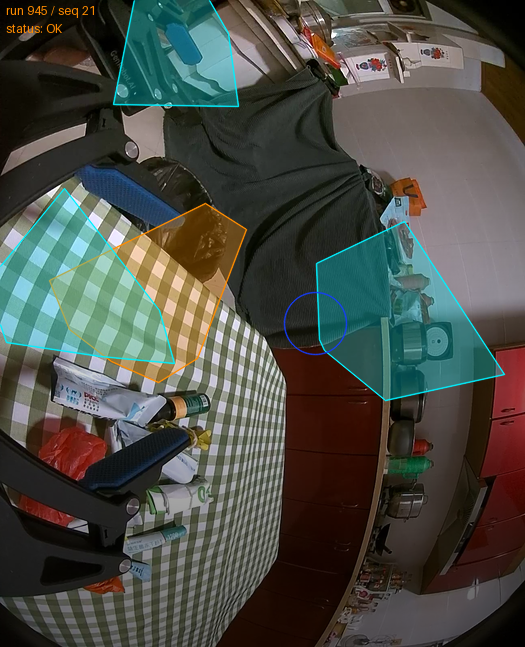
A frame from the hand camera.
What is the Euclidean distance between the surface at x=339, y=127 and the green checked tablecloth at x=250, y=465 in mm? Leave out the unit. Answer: 2714
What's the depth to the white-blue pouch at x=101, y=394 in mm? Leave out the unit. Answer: 163
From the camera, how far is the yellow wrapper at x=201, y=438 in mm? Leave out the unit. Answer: 248
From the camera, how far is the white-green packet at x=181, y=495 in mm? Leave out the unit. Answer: 201
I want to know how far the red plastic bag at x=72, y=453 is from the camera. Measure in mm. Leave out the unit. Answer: 120
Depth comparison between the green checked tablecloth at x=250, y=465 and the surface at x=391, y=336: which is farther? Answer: surface at x=391, y=336
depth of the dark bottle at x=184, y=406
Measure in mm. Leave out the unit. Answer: 227
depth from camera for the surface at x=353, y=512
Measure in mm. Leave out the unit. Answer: 1072
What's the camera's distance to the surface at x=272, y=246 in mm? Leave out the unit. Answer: 1370
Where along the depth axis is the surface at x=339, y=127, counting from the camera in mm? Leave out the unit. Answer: 1726
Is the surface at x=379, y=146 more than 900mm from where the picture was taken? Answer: Yep.
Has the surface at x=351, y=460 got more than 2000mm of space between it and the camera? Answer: Nope.
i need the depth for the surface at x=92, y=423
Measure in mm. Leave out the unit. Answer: 164
